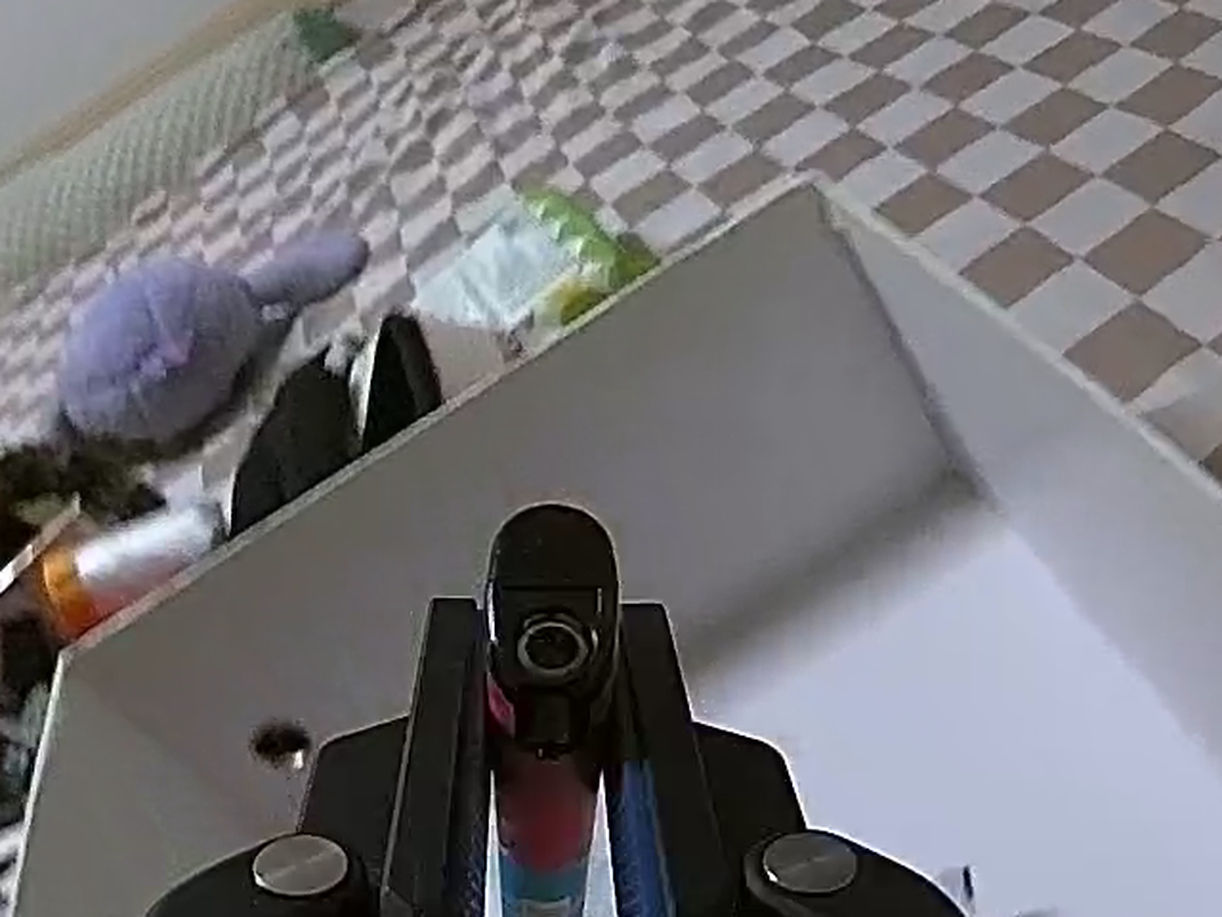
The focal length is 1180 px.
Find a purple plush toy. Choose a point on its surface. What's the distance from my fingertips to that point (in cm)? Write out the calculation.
Where the fingertips would meet: at (553, 662), depth ≈ 12.9 cm
Purple plush toy: at (167, 344), depth ≈ 65.0 cm
Ahead = object depth - fingertip depth = 65.0 - 12.9 = 52.1 cm
Right of the fingertips ≈ -21.6 cm
Down from the fingertips ≈ -3.2 cm
Distance = √(ahead² + right² + down²) = √(52.1² + (-21.6)² + (-3.2)²) = 56.5 cm
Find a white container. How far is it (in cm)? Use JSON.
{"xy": [1026, 656], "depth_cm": 28.5}
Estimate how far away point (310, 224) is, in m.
0.866
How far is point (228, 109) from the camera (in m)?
1.198
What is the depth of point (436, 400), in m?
0.361
